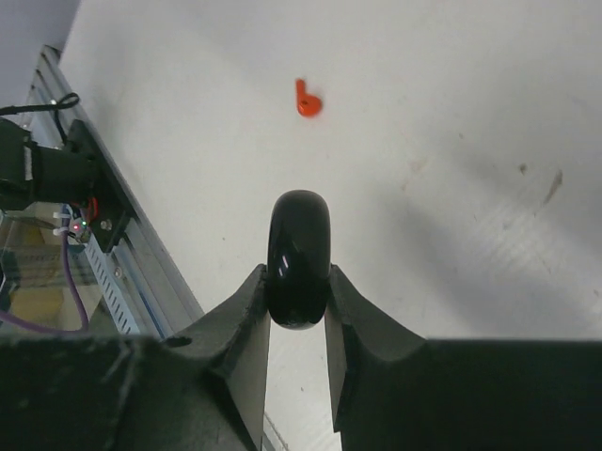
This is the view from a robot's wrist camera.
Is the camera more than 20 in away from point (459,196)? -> no
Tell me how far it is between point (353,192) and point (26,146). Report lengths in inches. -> 13.8 in
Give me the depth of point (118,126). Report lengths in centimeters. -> 42.2 cm
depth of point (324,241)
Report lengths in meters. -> 0.123 m
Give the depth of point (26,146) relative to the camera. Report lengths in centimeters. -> 37.4 cm
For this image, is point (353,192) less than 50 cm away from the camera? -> yes
